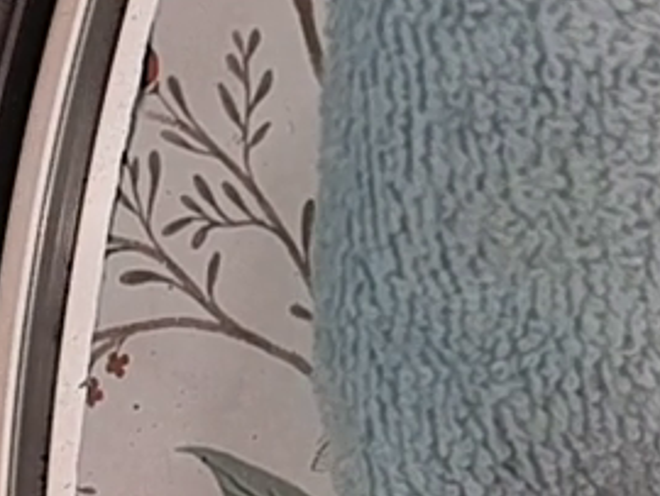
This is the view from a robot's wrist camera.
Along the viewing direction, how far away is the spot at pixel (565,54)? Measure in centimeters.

6.7

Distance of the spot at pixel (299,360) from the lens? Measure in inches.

4.8

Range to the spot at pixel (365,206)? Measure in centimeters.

7.4

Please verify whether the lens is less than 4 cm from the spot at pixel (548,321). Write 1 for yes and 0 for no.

0

